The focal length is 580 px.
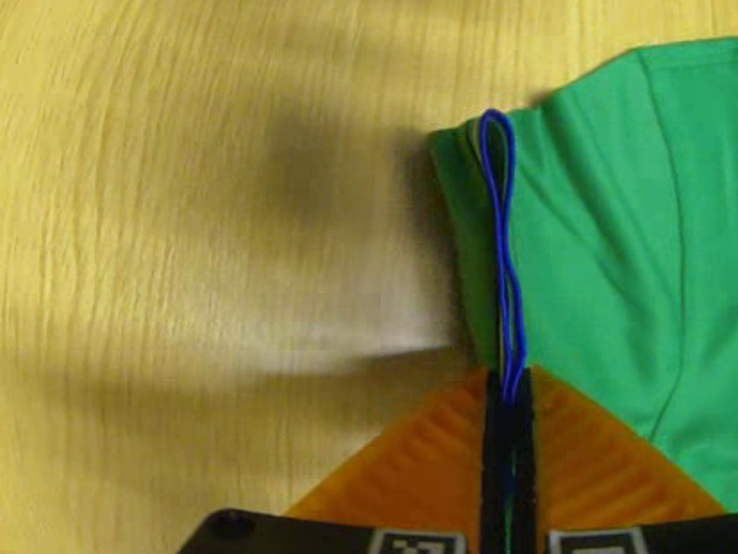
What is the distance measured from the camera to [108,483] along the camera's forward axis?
149 mm

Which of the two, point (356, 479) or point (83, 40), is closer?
point (356, 479)

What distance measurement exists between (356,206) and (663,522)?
11.9cm

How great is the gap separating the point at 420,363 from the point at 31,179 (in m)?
0.13

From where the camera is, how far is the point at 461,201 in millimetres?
153

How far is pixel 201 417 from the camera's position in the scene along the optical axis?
154 millimetres

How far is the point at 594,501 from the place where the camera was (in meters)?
0.09

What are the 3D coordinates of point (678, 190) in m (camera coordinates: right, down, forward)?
(0.102, -0.030, 0.168)

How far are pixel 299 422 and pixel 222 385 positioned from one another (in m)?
0.02

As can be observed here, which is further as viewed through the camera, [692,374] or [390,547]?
[692,374]

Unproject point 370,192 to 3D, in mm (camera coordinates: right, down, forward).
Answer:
(0, -27, 160)

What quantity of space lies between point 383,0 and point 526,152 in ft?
0.24

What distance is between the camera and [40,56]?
14.9cm

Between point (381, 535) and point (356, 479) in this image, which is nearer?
point (381, 535)

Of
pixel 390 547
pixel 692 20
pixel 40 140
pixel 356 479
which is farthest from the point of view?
pixel 692 20

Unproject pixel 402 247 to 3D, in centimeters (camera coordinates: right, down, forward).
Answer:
(1.0, -0.9, 16.1)

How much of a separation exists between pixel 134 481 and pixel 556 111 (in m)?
0.18

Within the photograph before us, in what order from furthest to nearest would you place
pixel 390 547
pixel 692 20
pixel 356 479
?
1. pixel 692 20
2. pixel 356 479
3. pixel 390 547

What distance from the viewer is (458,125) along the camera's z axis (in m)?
0.16

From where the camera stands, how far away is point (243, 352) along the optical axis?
155 mm

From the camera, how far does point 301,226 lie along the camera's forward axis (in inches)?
6.20

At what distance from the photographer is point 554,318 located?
6.44 inches

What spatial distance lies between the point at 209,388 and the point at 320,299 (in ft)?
0.14
